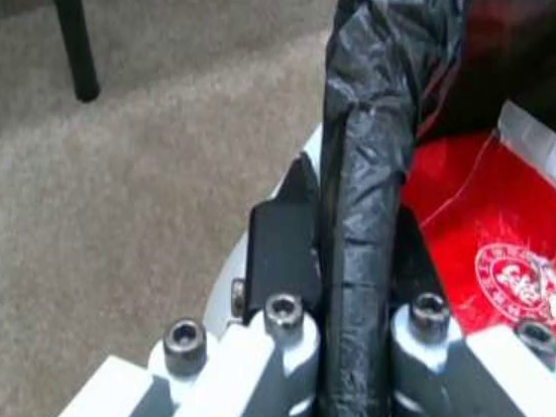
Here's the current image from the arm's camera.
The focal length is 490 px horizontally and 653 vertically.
Distance of the surface at (0, 397) from the lens?
[A] 0.403m [B] 0.737m

A

What depth does the camera see the surface at (167, 106) at?
[A] 0.543m [B] 0.156m [C] 0.358m [D] 0.236m

A

camera to the surface at (159, 207) distance pls
[A] 0.242m [B] 0.493m [C] 0.346m

B

Estimate the distance between the camera and the surface at (122, 32).
[A] 0.174m [B] 0.575m [C] 0.096m [D] 0.316m

B

